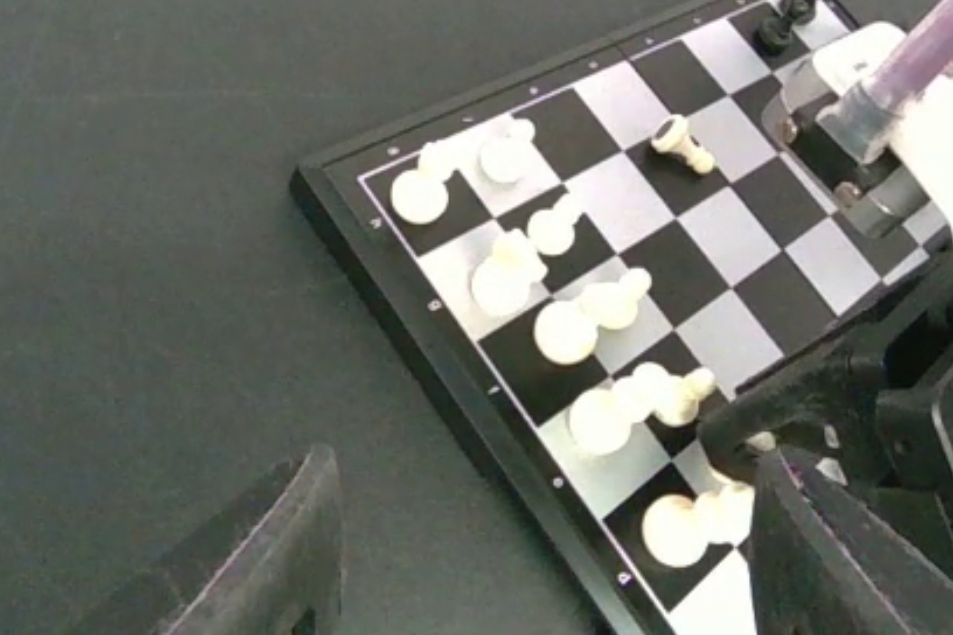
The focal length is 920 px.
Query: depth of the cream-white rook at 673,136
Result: about 334mm
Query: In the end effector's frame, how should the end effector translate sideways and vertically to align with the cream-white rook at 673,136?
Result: right: 43mm, down: 54mm
